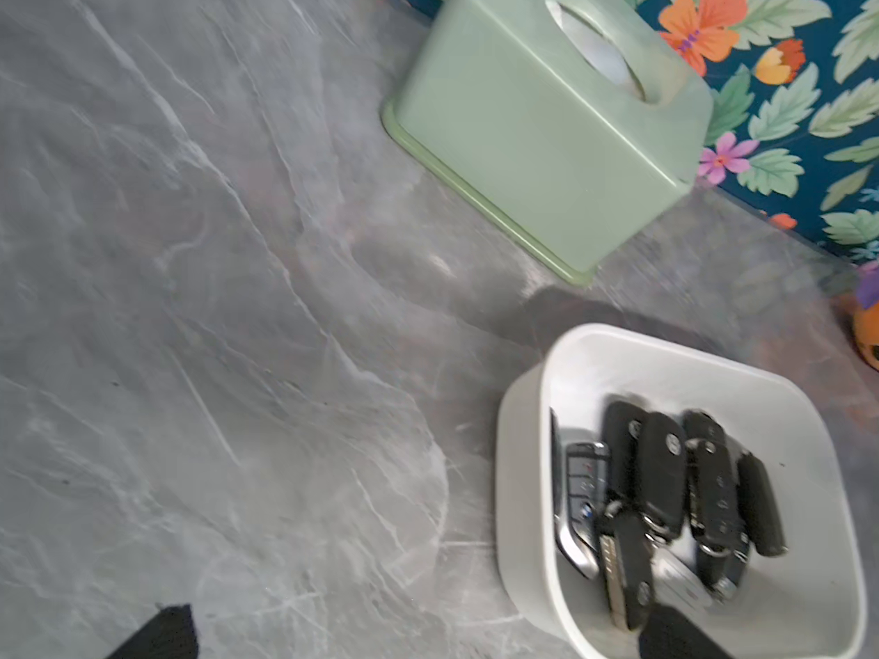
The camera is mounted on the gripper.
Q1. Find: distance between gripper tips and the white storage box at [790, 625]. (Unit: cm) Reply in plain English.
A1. The distance separating the white storage box at [790, 625] from the fingertips is 32.2 cm.

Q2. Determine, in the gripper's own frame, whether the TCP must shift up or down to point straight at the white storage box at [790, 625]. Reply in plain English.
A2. In gripper coordinates, pointing straight at the white storage box at [790, 625] requires the gripper to move down.

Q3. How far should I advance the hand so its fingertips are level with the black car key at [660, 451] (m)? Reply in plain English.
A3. The gripper's remaining advance to be level with the black car key at [660, 451] is 0.182 m.

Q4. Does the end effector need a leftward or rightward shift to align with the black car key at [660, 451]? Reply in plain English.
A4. With the gripper as reference, the black car key at [660, 451] sits to the right.

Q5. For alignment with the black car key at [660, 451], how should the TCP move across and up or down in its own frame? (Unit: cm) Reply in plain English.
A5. The in-plane displacement from the gripper axis to the black car key at [660, 451] amounts to 15.0 cm right and 9.3 cm down.

